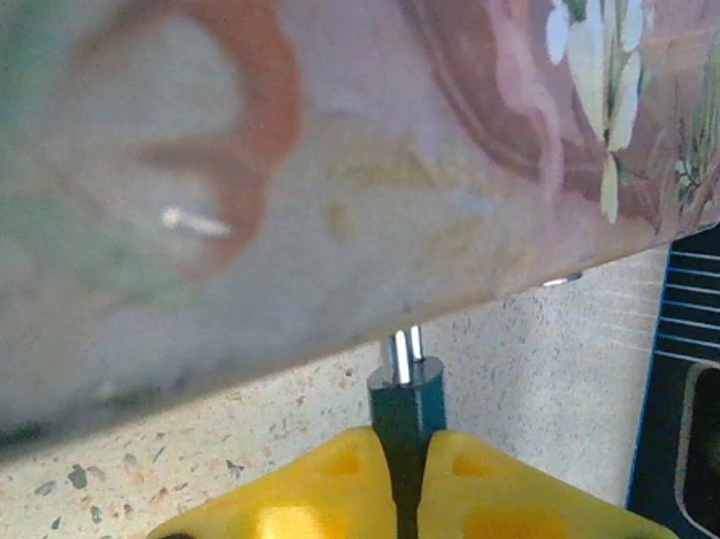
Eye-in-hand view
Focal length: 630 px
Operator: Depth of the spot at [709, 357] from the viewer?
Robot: The camera is 0.625 meters from the spot at [709, 357].
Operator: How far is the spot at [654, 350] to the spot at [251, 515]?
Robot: 0.673 meters
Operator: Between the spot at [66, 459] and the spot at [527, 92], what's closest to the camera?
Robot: The spot at [527, 92] sits closer.
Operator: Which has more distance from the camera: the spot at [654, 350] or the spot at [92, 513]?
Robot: Looks like the spot at [654, 350].
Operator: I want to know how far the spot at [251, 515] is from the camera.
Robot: The depth is 0.069 meters.
